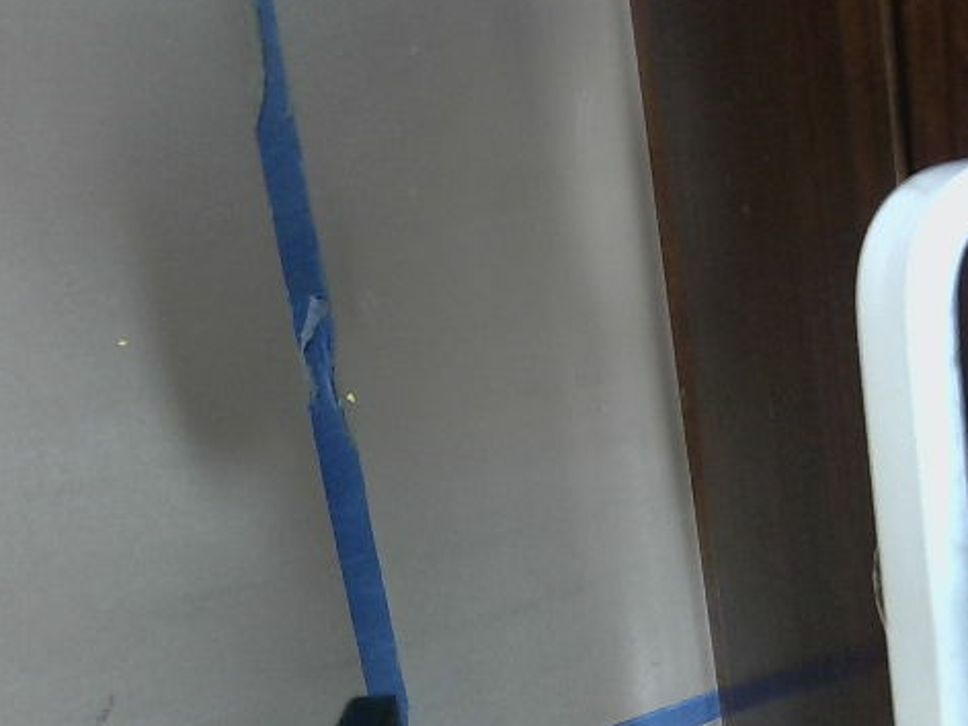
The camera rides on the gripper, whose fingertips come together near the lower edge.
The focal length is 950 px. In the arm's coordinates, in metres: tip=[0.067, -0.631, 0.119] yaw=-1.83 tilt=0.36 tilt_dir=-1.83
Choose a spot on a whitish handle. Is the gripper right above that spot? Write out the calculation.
Whitish handle: pixel (913, 491)
Spot straight below the gripper: (505, 529)
Gap right in the picture ≈ 0.025 m
Gap up in the picture ≈ 0.041 m
Picture right, in the arm's axes = (cos(yaw), sin(yaw)) = (cos(-1.83), sin(-1.83)) = (-0.256, -0.967)
Picture up, in the arm's axes = (-sin(yaw), cos(yaw)) = (0.967, -0.256)
Move = gap right × picture right + gap up × picture up = 0.025 × (-0.256, -0.967) + 0.041 × (0.967, -0.256) = (0.033, -0.035) m
Goal = tip + move = (0.067, -0.631) + (0.033, -0.035) = (0.100, -0.666) m
Distance to move = √(0.033² + (-0.035)²) = 0.048 m
Lined up (within 0.02 m)? 0.048 ≥ 0.02, so no
